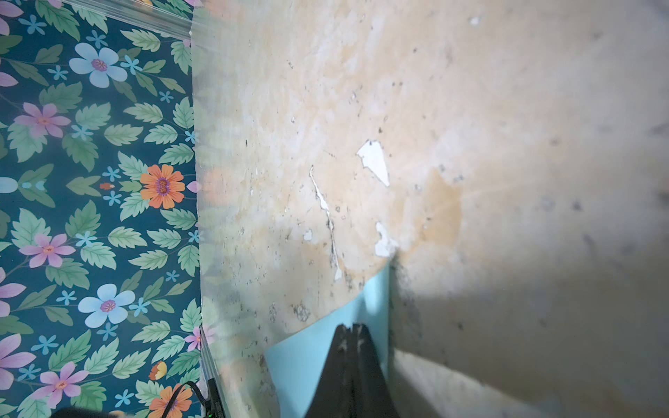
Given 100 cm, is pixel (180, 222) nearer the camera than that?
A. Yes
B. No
A.
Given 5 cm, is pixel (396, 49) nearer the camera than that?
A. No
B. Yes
A.
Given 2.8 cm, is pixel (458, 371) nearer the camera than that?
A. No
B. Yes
A.
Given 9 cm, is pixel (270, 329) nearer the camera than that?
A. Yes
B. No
B.
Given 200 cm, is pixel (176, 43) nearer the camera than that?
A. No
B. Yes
B.
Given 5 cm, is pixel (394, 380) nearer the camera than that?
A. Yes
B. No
B.
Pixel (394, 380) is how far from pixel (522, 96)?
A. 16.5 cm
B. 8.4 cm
B.
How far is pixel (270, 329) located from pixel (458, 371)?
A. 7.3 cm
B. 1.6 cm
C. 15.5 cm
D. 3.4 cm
C.
